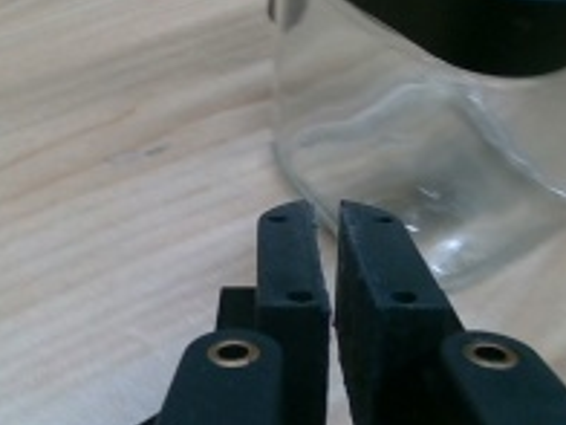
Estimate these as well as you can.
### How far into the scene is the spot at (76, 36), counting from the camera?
22.7 centimetres

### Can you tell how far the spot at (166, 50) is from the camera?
22.3 centimetres

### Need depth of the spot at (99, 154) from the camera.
18.6 centimetres

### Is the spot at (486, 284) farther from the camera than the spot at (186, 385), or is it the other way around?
the spot at (486, 284)

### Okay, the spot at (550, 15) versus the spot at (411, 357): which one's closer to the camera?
the spot at (411, 357)

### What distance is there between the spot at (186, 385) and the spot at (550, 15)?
7.7 centimetres

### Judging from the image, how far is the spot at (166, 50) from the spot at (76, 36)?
3.5 centimetres

